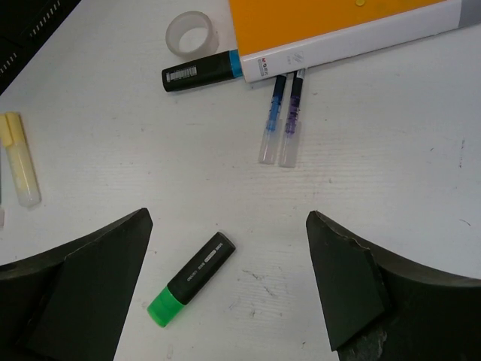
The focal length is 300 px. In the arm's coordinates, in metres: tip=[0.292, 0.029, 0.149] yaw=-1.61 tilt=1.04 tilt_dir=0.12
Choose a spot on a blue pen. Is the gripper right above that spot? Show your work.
Blue pen: at (267, 153)
Where the gripper would land: (269, 220)
Error right in the picture ~ 0.000 m
Error up in the picture ~ 0.063 m
Picture right, in the arm's axes = (cos(yaw), sin(yaw)) = (cos(-1.61), sin(-1.61)) = (-0.039, -0.999)
Picture up, in the arm's axes = (-sin(yaw), cos(yaw)) = (0.999, -0.039)
Move = error right * picture right + error up * picture up = 0.000 * (-0.039, -0.999) + 0.063 * (0.999, -0.039) = (0.063, -0.002) m
Goal = tip + move = (0.292, 0.029) + (0.063, -0.002) = (0.355, 0.027) m
Distance to move = sqrt(0.063**2 + (-0.002)**2) = 0.063 m
Lined up (within 0.02 m)? 0.063 >= 0.02, so no
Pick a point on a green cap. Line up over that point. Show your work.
Green cap: at (164, 307)
Where the gripper would land: (269, 220)
Error right in the picture ~ -0.098 m
Error up in the picture ~ -0.084 m
Picture right, in the arm's axes = (cos(yaw), sin(yaw)) = (cos(-1.61), sin(-1.61)) = (-0.039, -0.999)
Picture up, in the arm's axes = (-sin(yaw), cos(yaw)) = (0.999, -0.039)
Move = error right * picture right + error up * picture up = -0.098 * (-0.039, -0.999) + (-0.084) * (0.999, -0.039) = (-0.080, 0.101) m
Goal = tip + move = (0.292, 0.029) + (-0.080, 0.101) = (0.212, 0.130) m
Distance to move = sqrt((-0.080)**2 + 0.101**2) = 0.129 m
Lined up before the move (within 0.02 m)? 0.129 >= 0.02, so no
